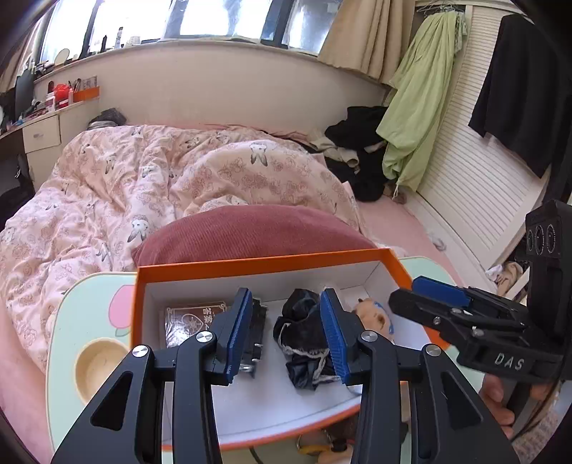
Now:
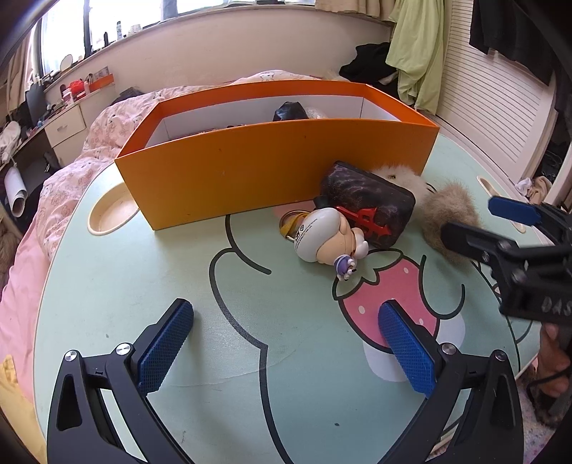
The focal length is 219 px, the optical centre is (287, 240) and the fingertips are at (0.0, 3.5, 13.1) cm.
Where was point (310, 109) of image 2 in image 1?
[322, 282]
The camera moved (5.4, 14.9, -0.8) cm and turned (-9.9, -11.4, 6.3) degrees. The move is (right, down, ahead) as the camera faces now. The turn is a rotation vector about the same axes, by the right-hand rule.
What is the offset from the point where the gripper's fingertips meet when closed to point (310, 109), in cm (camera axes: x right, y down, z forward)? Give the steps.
In image 1: (322, 282)
Lens distortion: too large to triangulate
Estimated depth ≈ 21.9 cm
Right of the camera ≈ 2.7 cm
Down from the camera ≈ -15.2 cm
Offset = (right, down, depth) − fingertips = (2.7, -15.2, 21.9) − (0.0, 3.5, 13.1) = (2.7, -18.7, 8.8) cm
Would closing now pinch that exact spot? no
